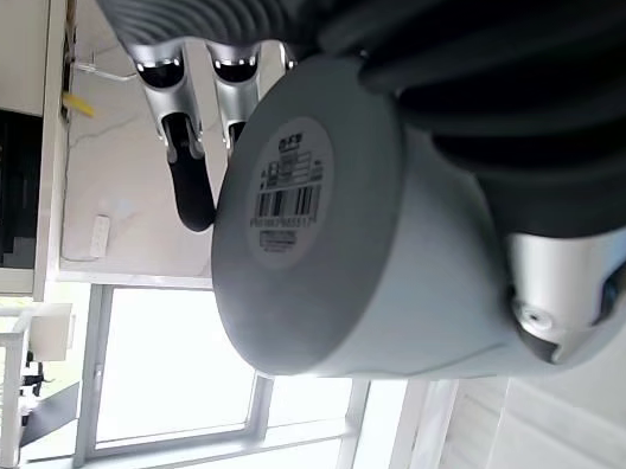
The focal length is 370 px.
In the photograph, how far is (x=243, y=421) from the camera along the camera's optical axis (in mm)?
1929

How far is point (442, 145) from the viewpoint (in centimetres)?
6.6

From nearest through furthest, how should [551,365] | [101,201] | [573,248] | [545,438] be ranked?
[573,248] < [551,365] < [101,201] < [545,438]

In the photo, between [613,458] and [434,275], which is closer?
[434,275]

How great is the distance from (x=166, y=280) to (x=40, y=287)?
0.426 meters

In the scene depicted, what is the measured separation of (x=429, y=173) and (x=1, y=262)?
1.620m

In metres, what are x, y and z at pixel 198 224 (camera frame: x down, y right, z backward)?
(-0.003, -0.040, -0.130)

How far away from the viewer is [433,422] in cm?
201.9

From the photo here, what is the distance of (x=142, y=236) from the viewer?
144.5cm

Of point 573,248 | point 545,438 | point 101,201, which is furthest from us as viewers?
point 545,438

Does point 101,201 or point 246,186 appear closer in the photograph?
point 246,186

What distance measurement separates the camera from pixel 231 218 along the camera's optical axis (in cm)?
10.7

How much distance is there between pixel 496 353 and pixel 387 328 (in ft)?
0.112

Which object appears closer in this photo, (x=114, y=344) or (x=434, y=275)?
(x=434, y=275)

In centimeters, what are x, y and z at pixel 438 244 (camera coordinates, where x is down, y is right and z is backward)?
(0.2, 2.3, -6.9)

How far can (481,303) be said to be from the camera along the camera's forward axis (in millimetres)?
78

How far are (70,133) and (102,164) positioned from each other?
0.139 m

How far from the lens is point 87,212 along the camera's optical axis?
135.0 centimetres

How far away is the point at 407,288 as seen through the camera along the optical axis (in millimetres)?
70

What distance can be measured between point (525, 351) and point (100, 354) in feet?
5.821

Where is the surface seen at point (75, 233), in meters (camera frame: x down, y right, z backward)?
(-0.001, -0.868, -1.334)

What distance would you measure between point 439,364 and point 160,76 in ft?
0.359

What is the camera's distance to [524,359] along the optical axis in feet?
0.300
